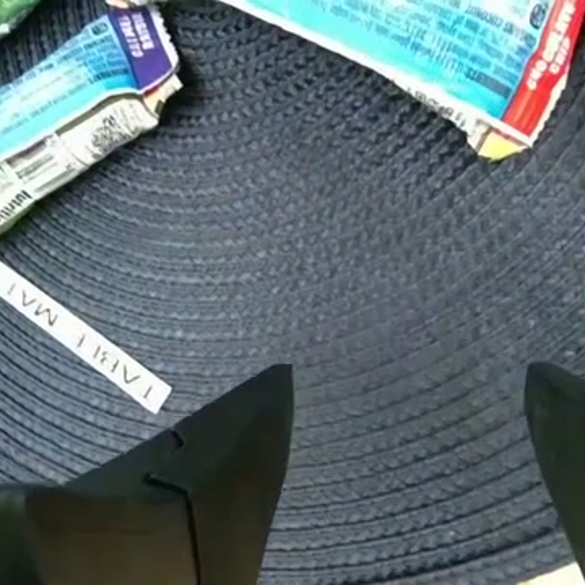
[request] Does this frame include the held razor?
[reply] No
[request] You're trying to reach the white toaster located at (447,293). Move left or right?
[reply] White toaster not found
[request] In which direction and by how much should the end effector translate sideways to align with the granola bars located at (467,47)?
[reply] 1.4cm to the right
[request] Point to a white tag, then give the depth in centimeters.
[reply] (69,332), 15.9cm
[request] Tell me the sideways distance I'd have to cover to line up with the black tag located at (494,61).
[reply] Not in view
